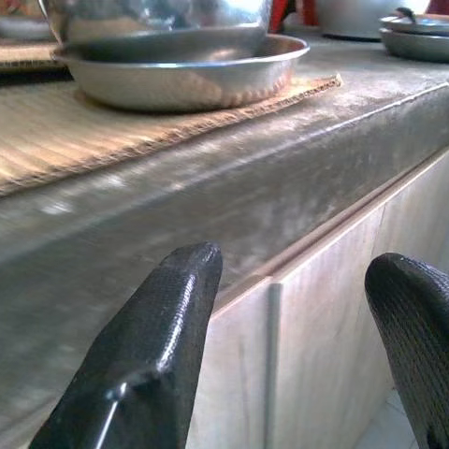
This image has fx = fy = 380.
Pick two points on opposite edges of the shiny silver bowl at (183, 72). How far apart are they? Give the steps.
Physical size ~ 13.2 cm
Endpoints: (71, 72), (292, 72)
Size in pixels = 292 - 71 = 221 px
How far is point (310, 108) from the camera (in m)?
0.272
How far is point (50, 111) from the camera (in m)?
0.226
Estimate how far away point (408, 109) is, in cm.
31.7
